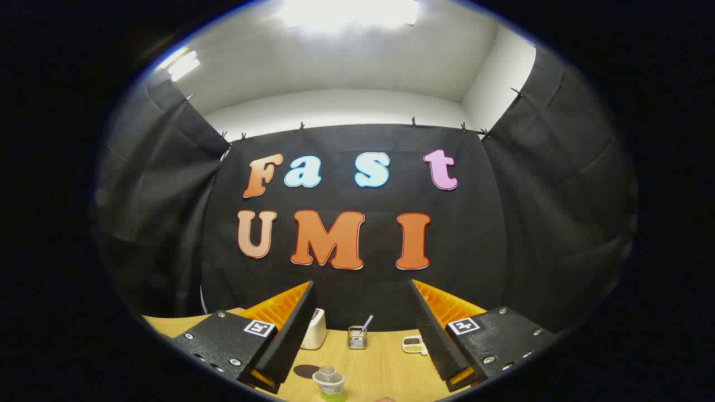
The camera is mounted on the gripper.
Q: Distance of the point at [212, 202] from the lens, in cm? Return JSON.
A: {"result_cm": 90.2}
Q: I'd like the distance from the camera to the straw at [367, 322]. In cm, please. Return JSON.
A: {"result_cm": 64.7}
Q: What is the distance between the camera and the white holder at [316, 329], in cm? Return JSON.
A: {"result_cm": 51.5}
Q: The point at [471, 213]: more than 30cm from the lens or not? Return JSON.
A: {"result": true}
